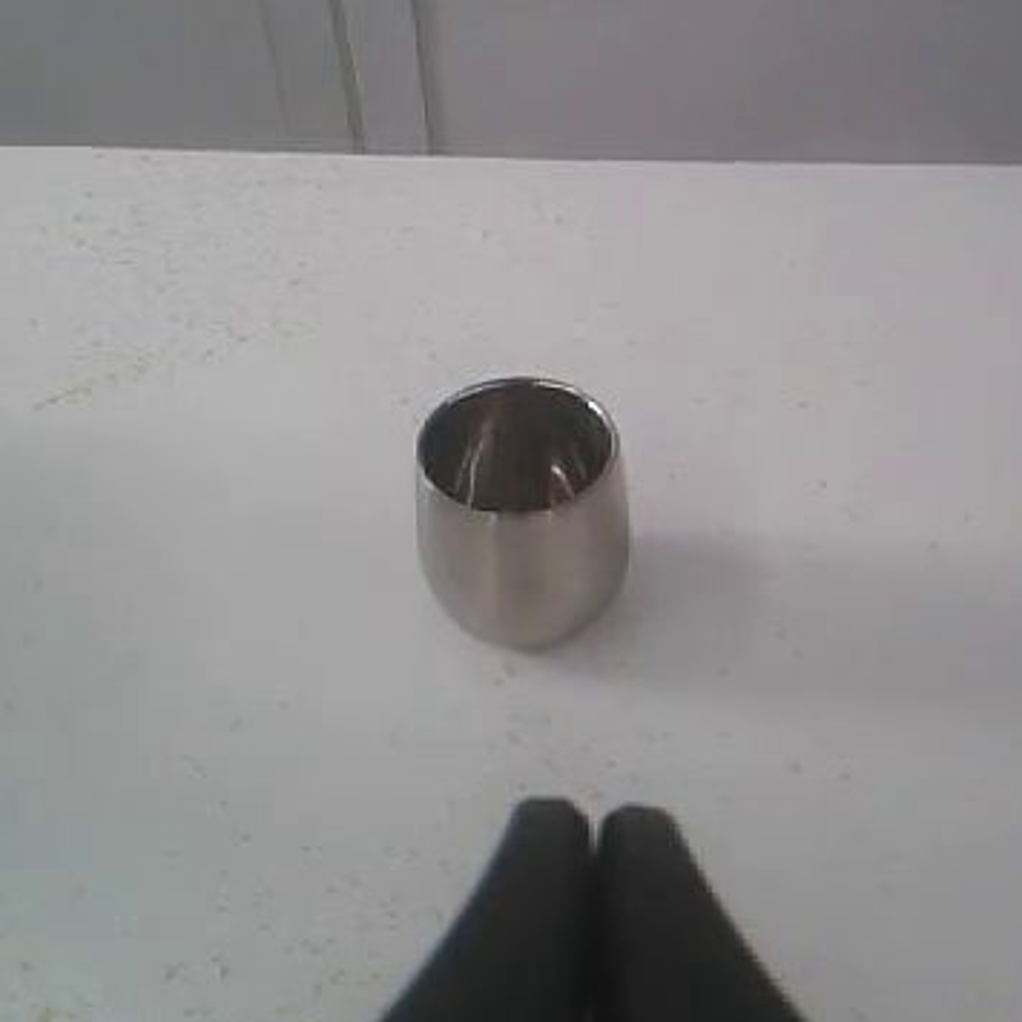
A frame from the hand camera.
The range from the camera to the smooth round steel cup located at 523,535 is 18 in.
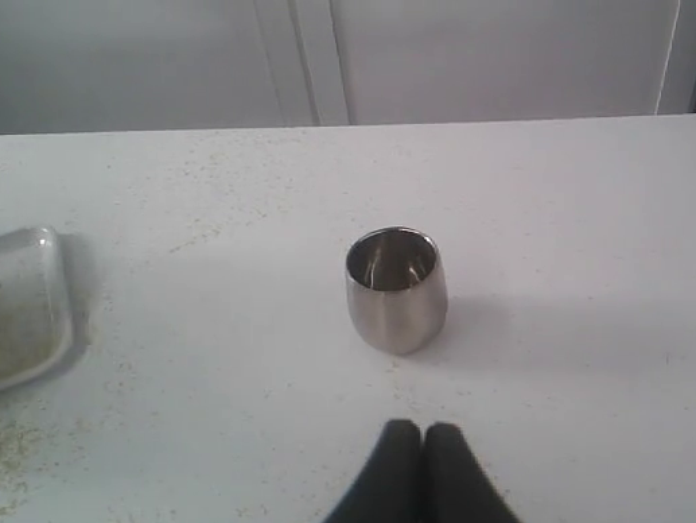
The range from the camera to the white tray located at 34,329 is 22 in.
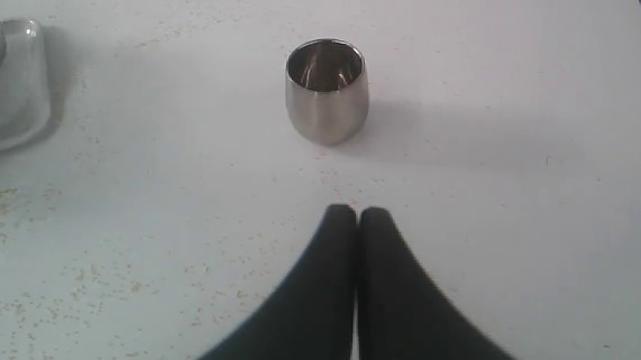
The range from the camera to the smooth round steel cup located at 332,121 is 18 in.
